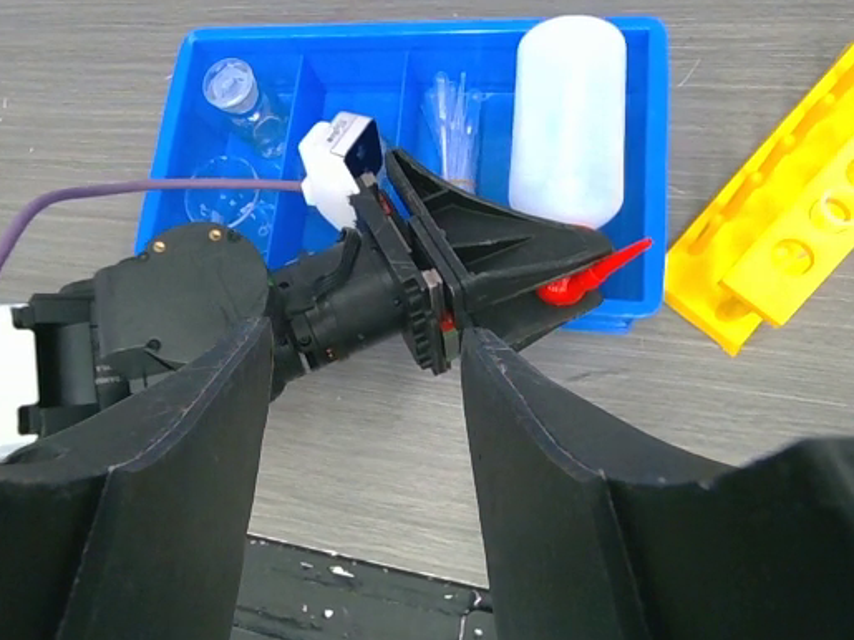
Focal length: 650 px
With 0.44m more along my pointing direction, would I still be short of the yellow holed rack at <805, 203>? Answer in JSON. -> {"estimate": false}
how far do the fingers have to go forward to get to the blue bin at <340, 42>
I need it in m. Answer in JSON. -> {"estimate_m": 0.342}
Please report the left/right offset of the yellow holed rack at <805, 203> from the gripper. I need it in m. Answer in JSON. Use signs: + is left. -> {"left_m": -0.243}
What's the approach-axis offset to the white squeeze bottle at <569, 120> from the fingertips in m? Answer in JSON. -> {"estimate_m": 0.191}
